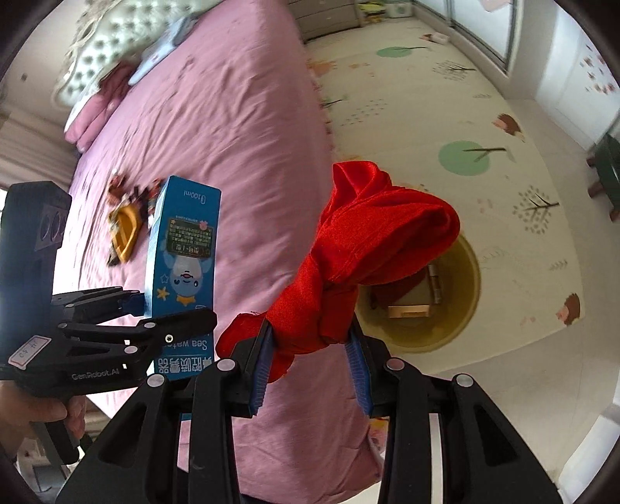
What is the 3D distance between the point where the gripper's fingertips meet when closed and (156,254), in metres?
0.11

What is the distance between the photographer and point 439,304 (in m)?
0.60

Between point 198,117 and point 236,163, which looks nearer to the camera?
point 236,163

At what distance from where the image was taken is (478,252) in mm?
599

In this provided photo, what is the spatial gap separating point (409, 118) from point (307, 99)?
519mm

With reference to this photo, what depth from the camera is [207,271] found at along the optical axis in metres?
0.15

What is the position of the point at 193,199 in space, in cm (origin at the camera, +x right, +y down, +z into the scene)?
(-8.3, -4.4, 15.3)

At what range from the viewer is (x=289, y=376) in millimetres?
226

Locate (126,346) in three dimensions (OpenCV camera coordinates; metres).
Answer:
(-0.084, 0.040, 0.081)

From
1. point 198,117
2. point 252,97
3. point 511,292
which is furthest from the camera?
point 511,292

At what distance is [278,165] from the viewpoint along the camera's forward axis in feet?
0.97

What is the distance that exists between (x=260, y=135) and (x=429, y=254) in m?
0.31

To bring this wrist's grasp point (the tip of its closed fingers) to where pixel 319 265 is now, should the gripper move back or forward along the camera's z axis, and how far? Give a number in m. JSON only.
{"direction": "back", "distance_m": 0.029}

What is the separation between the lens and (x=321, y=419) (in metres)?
0.23

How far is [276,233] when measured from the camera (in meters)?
0.27

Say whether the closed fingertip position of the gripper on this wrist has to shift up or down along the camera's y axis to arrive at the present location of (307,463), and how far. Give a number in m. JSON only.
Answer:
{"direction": "down", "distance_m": 0.192}

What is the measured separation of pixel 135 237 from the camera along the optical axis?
1.210 feet

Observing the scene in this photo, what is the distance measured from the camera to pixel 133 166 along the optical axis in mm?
464

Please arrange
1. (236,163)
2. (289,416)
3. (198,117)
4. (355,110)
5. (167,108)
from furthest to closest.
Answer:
(355,110)
(167,108)
(198,117)
(236,163)
(289,416)

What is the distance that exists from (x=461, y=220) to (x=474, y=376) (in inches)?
19.45

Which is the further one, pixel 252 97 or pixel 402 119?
pixel 402 119

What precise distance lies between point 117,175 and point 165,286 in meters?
0.61

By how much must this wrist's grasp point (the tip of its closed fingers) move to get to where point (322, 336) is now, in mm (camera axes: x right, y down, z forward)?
(5, -4, -32)

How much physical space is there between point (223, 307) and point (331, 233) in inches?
8.55

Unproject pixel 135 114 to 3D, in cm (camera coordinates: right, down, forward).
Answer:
(-68.9, -58.0, 61.8)

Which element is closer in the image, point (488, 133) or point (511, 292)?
point (511, 292)

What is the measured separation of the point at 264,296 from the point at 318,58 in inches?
53.78
